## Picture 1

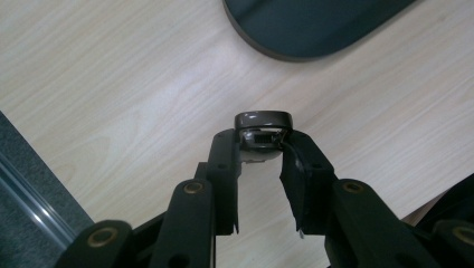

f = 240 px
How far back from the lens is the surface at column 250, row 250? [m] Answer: about 0.263 meters
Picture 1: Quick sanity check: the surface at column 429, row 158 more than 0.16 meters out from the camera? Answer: yes
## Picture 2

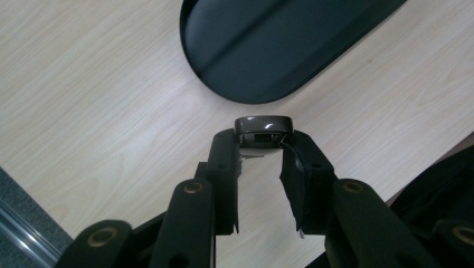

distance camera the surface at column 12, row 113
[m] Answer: about 0.270 meters
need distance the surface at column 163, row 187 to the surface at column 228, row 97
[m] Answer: about 0.129 meters
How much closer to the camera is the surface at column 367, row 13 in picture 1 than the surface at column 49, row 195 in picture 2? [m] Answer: 0.052 meters
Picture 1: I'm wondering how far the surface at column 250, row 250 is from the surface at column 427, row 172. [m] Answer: about 0.204 meters
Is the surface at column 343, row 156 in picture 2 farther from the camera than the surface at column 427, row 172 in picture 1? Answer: yes
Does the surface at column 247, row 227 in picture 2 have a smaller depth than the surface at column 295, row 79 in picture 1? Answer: no
